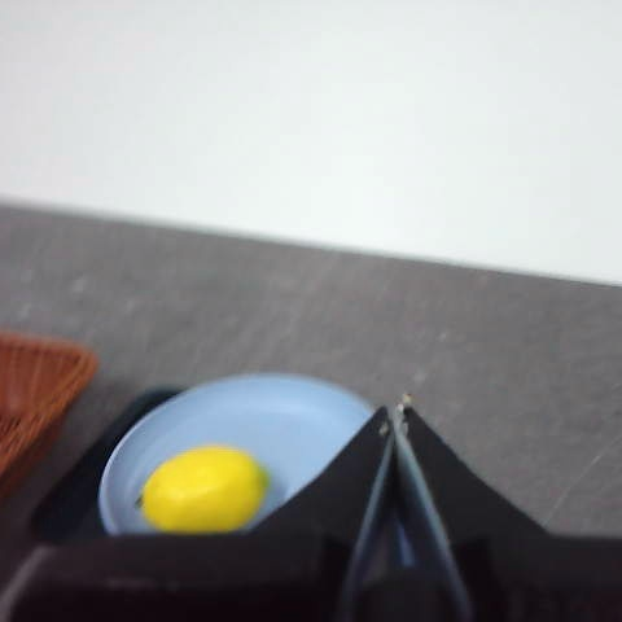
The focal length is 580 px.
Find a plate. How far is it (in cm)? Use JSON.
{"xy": [281, 420], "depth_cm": 48.2}
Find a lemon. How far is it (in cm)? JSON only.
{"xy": [204, 487], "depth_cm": 36.0}
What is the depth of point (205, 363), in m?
0.568
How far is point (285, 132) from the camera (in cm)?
76.7
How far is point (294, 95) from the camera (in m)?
0.742
